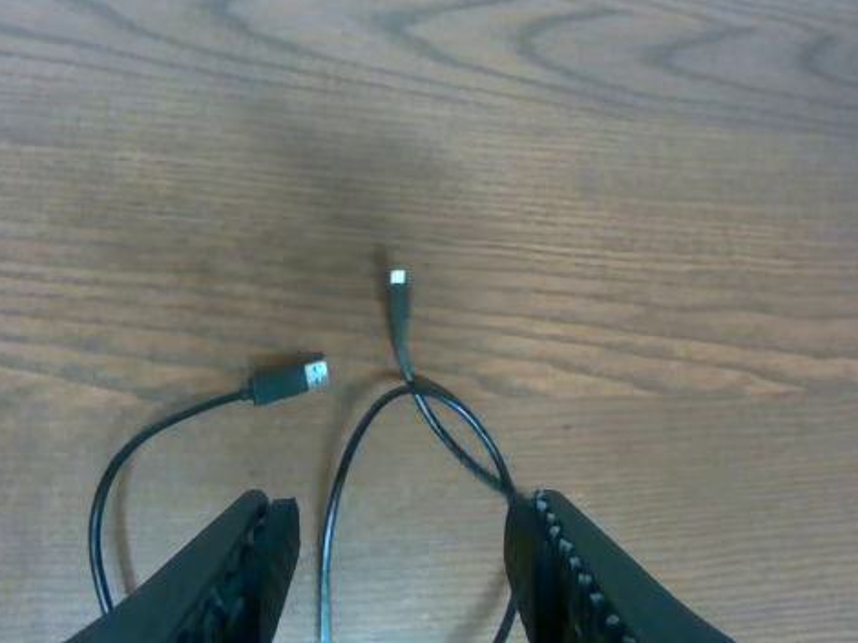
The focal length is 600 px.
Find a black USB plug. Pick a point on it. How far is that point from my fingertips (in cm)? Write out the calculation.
Where the fingertips would meet: pixel (398, 524), depth ≈ 9.5 cm
Black USB plug: pixel (280, 384), depth ≈ 29.7 cm
Forward = object depth - fingertip depth = 29.7 - 9.5 = 20.2 cm
Right of the fingertips ≈ -6.1 cm
Down from the fingertips ≈ 0.1 cm
Total distance = √(forward² + right² + down²) = √(20.2² + (-6.1)² + 0.1²) = 21.1 cm
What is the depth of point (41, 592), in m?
0.252
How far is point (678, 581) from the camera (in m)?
0.309
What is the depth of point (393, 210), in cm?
34.5
